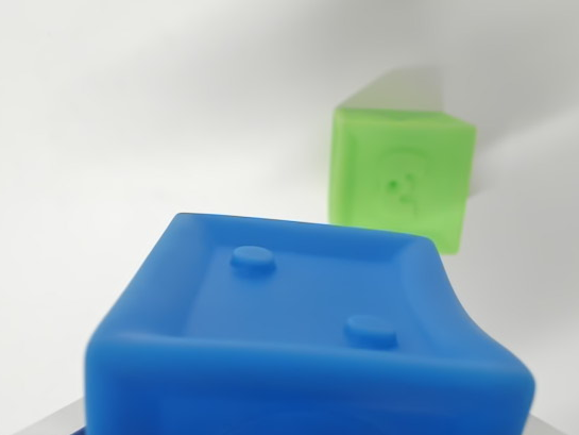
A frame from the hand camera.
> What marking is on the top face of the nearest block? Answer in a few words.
two raised round bumps
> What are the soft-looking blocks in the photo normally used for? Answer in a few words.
stacking and playing
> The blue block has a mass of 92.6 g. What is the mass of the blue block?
The blue block has a mass of 92.6 g.
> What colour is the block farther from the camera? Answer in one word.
Green
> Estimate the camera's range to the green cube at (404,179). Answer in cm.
About 21.9 cm
